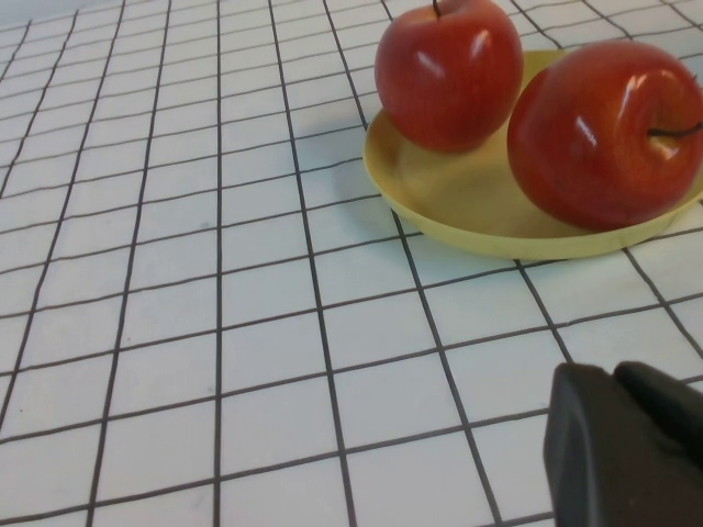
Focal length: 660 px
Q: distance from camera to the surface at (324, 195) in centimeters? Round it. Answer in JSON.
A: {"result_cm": 37}
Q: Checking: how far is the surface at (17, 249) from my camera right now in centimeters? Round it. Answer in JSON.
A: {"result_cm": 38}
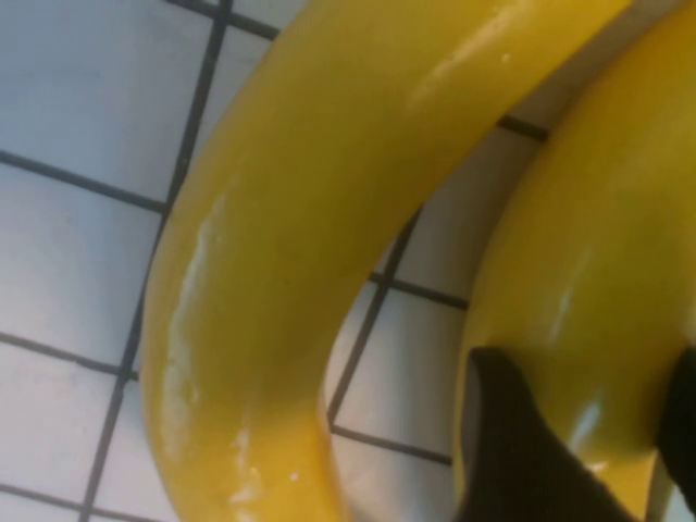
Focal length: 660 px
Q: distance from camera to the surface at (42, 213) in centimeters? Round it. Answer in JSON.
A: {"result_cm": 14}
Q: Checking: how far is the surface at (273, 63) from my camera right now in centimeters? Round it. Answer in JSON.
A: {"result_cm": 10}
